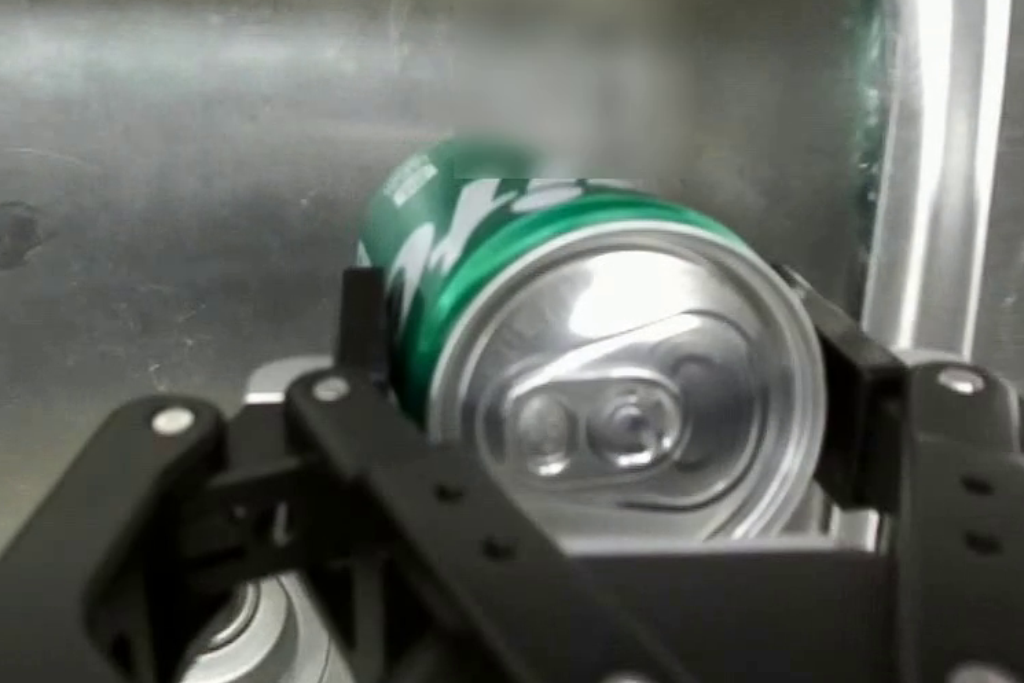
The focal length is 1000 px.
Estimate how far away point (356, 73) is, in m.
0.343
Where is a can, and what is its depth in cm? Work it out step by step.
Location: (608, 342)
Endpoints: (388, 293), (821, 437)
Apparent size = √((821 - 388)² + (437 - 293)²) = 456 px
True size ≈ 6.7 cm
Distance = focal length · true size / apparent size = 1000 · 6.7 / 456 = 14.7 cm
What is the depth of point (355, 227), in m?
0.356
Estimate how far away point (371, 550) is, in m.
0.099
